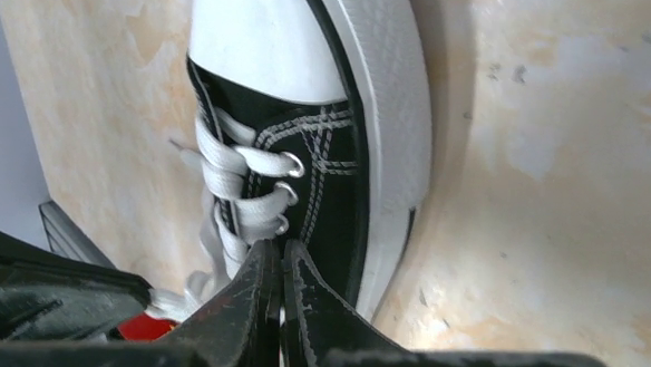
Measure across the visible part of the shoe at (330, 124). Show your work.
Physical size ≈ 7.4 cm
Edges: (198, 107), (429, 137)
Apparent size = √((429 - 198)² + (137 - 107)²) = 233 px
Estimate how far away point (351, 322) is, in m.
0.085
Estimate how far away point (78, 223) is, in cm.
52.7
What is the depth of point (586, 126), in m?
0.116
